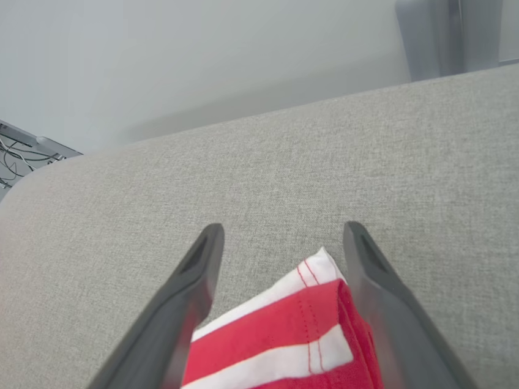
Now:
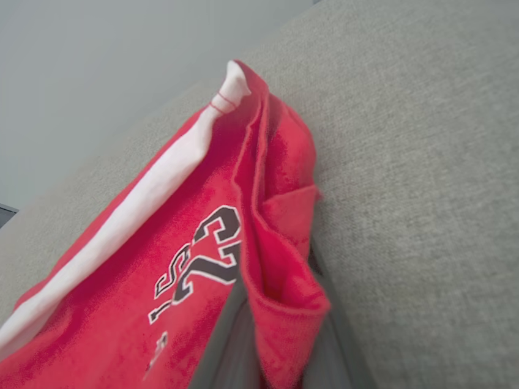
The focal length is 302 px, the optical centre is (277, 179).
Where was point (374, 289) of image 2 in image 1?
out of view
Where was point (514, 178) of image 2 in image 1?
out of view
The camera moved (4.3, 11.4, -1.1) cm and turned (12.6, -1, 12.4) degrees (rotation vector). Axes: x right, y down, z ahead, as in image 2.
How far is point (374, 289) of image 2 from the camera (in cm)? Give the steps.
Same point in image 1: out of view, so can't triangulate
Estimated depth ≈ 8.7 cm
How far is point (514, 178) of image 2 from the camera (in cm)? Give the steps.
Same point in image 1: out of view, so can't triangulate
Estimated depth ≈ 8.0 cm
